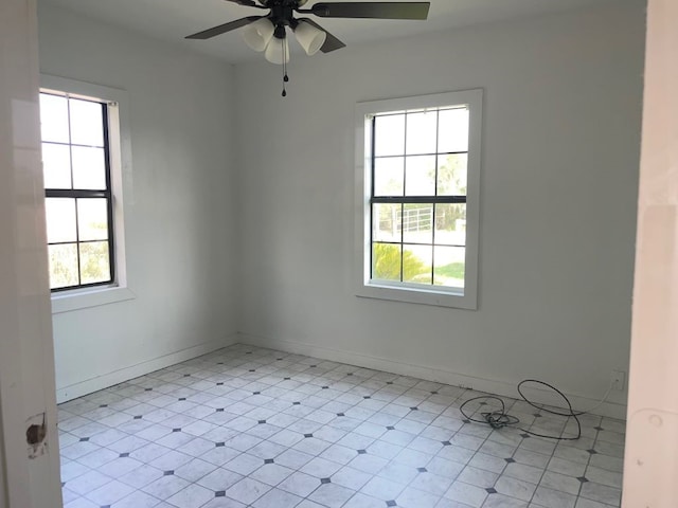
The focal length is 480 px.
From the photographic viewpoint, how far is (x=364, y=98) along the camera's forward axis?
408 cm

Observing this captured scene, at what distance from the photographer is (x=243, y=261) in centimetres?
496

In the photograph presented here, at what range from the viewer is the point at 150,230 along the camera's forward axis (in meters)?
4.09

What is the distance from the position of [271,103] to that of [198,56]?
2.52 feet

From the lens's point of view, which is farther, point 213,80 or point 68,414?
point 213,80

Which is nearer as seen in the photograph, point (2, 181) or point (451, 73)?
point (2, 181)

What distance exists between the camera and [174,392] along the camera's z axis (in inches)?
147

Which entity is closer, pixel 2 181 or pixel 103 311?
pixel 2 181

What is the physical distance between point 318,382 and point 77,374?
72.8 inches

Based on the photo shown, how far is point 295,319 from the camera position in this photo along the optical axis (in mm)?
4680

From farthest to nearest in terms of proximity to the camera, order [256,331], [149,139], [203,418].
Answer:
[256,331] > [149,139] > [203,418]

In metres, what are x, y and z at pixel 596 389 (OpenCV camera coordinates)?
(1.82, 0.96, 3.35)

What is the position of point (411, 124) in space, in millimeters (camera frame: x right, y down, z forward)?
(612, -1095, 4012)

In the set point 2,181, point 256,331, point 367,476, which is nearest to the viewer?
point 2,181

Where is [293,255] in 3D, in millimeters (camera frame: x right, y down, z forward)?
(-438, 15, 4625)

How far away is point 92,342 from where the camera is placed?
12.1 ft

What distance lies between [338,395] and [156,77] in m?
3.04

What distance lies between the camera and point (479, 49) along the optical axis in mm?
3564

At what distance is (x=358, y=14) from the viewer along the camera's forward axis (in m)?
2.34

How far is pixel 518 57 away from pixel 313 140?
185 cm

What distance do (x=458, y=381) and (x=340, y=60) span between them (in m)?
2.91

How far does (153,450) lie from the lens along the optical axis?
9.41 ft

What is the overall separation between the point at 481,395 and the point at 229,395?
1.96 meters
